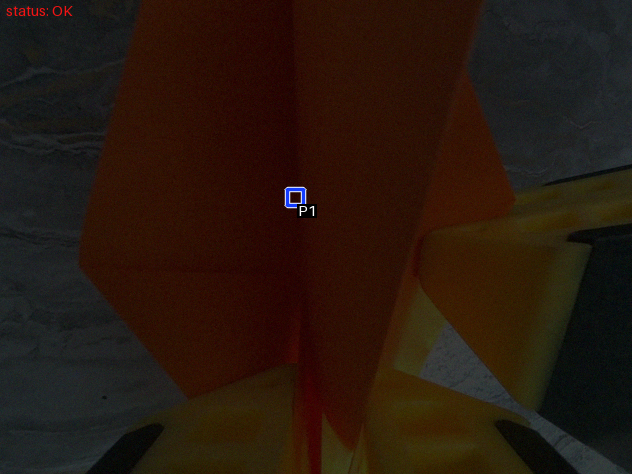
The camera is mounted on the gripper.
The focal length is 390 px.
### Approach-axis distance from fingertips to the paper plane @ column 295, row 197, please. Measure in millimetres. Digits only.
17

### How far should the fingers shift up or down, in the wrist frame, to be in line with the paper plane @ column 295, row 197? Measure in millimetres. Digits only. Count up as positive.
41

